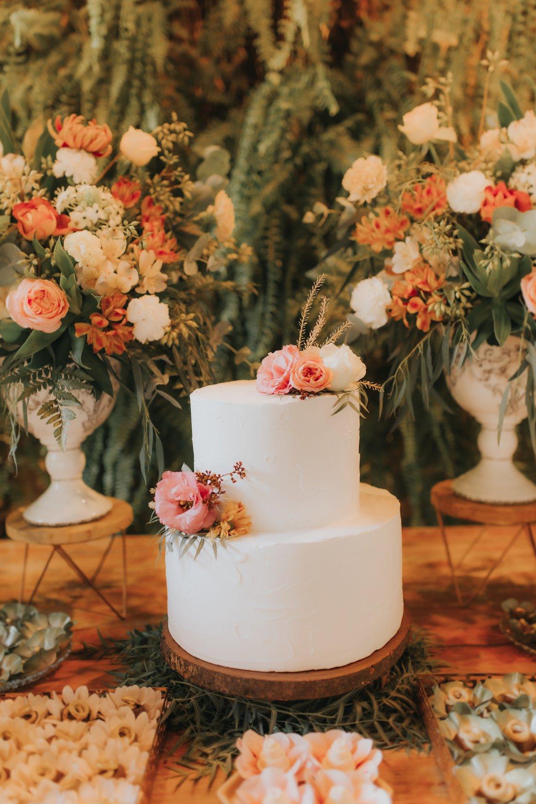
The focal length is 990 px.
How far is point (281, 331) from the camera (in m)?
1.592
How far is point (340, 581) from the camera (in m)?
1.035
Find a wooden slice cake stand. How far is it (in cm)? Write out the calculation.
Position in the image: (286, 680)
Edge pixels: (173, 668), (390, 668)
Apparent size = 390 - 173 = 217 px
Real size ≈ 22.7 cm
Distance = focal length × real size / apparent size = 990 × 22.7 / 217 = 103.6 cm
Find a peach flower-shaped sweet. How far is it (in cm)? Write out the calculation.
Position in the image: (345, 752)
Edge pixels: (304, 737), (378, 765)
Apparent size = √((378 - 304)² + (765 - 737)²) = 79 px
Real size ≈ 7.8 cm
Distance = focal length × real size / apparent size = 990 × 7.8 / 79 = 97.7 cm
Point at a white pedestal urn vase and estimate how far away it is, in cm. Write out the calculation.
Position in the image: (68, 460)
Edge pixels: (62, 523), (76, 390)
Apparent size = √((76 - 62)² + (523 - 390)²) = 134 px
Real size ≈ 17.6 cm
Distance = focal length × real size / apparent size = 990 × 17.6 / 134 = 130.0 cm
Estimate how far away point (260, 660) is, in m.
1.037
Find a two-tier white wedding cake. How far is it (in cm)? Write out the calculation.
Position in the image: (291, 540)
Edge pixels: (279, 395), (296, 668)
Apparent size = √((296 - 279)² + (668 - 395)²) = 274 px
Real size ≈ 28.9 cm
Distance = focal length × real size / apparent size = 990 × 28.9 / 274 = 104.4 cm
